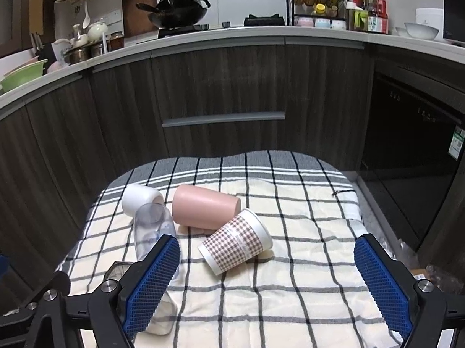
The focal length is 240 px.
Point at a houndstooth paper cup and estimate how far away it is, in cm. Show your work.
Position in the image: (243, 237)
Edges: (223, 225), (246, 260)
Span in pixels = sqrt((246 - 223)^2 + (260 - 225)^2) = 42 px
True span ≈ 5.8 cm
Distance = focal length * true span / span in pixels = 240 * 5.8 / 42 = 33.1 cm
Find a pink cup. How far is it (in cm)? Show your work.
Position in the image: (204, 208)
Edges: (201, 228), (209, 189)
Span in pixels = sqrt((209 - 201)^2 + (228 - 189)^2) = 40 px
True span ≈ 6.7 cm
Distance = focal length * true span / span in pixels = 240 * 6.7 / 40 = 40.2 cm
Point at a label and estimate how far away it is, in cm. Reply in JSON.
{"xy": [459, 134], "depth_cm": 46.0}
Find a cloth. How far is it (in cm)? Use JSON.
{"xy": [292, 327], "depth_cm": 24.8}
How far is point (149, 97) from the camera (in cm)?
97.7
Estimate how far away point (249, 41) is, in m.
0.88
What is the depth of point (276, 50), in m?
0.90
